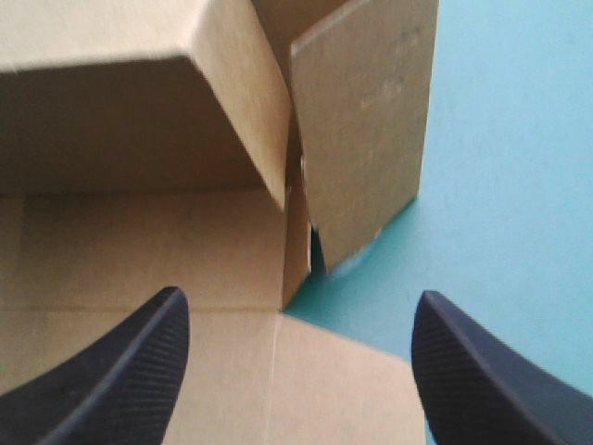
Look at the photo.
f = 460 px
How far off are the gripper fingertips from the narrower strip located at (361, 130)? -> The gap from the gripper tips to the narrower strip located at (361, 130) is around 5.7 in.
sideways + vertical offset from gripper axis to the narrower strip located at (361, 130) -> To line the gripper up with the narrower strip located at (361, 130) in its own frame, it should move 1.3 in right and 0.9 in up.
